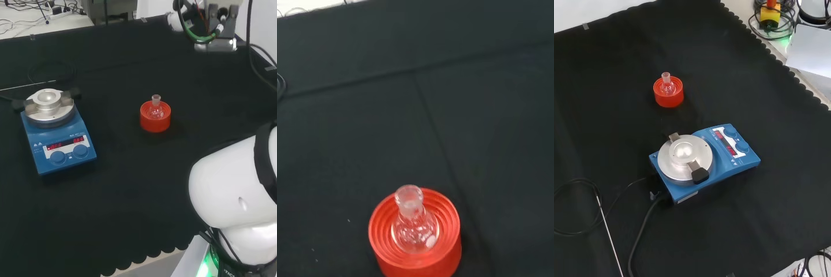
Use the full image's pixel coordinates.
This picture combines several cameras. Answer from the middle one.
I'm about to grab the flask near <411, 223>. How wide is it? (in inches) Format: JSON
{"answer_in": 1.6}
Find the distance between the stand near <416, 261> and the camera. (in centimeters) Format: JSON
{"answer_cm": 35.9}
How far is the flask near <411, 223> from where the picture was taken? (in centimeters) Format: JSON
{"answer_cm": 36.3}
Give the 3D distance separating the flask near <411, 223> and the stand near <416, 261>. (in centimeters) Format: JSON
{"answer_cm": 3.6}
